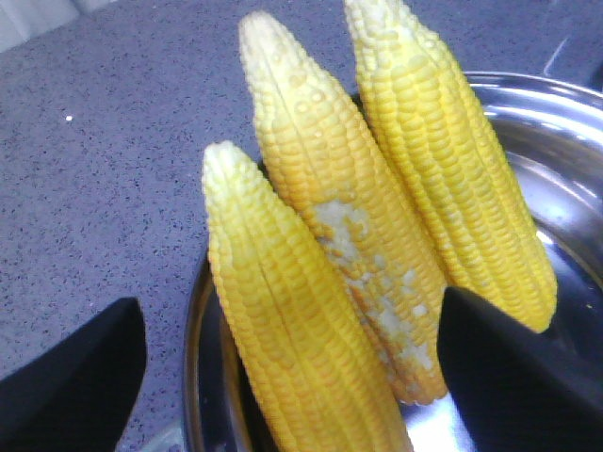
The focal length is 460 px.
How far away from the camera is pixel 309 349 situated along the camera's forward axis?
161 millimetres

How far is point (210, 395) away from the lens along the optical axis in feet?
0.556

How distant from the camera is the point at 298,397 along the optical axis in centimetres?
16.3

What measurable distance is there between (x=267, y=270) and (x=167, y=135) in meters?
0.248

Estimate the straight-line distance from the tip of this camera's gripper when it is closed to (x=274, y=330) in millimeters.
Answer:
41

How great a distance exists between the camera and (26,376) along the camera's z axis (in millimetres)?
81

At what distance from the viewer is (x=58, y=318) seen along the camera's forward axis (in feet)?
1.034

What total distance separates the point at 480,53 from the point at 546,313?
253mm

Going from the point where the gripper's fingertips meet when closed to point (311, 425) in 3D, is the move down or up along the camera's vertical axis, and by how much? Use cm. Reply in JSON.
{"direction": "down", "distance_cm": 4.7}

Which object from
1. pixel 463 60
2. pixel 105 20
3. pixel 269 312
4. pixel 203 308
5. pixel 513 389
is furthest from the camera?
pixel 105 20

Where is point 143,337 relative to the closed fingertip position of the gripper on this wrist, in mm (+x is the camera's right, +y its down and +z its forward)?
(-38, 4, 0)

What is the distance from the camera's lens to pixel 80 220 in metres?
0.345

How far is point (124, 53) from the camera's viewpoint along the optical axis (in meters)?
0.412

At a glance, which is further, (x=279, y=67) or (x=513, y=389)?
(x=279, y=67)

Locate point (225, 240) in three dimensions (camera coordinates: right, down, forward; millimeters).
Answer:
(-22, 12, 158)

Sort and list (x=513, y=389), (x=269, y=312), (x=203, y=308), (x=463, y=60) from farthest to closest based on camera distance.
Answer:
1. (x=463, y=60)
2. (x=203, y=308)
3. (x=269, y=312)
4. (x=513, y=389)

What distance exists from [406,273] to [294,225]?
0.177 feet

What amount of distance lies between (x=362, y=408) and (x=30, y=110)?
0.360 meters

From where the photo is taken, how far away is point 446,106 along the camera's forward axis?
0.174 m

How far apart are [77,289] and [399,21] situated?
27.0cm

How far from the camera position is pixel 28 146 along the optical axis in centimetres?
37.5

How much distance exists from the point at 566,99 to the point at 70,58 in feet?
1.255

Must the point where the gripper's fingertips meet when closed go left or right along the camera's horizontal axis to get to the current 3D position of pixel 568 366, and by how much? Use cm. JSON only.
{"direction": "right", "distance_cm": 4.8}

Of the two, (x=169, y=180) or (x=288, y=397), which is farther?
(x=169, y=180)

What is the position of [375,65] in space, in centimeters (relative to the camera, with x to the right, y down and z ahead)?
(3.1, -5.2, 17.4)

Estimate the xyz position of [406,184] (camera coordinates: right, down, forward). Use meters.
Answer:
(0.047, -0.009, 0.190)

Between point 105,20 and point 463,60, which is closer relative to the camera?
point 463,60
